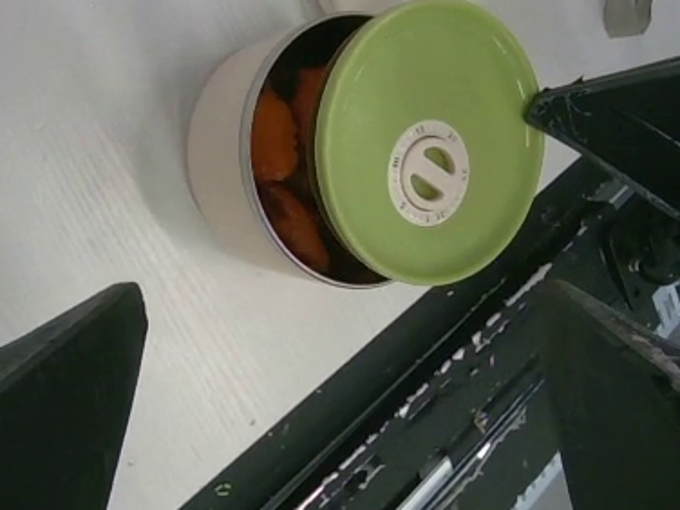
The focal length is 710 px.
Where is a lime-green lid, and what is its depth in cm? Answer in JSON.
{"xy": [431, 151], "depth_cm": 28.2}
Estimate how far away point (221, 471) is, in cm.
33.3
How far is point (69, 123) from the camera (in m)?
0.286
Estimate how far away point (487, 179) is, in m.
0.299
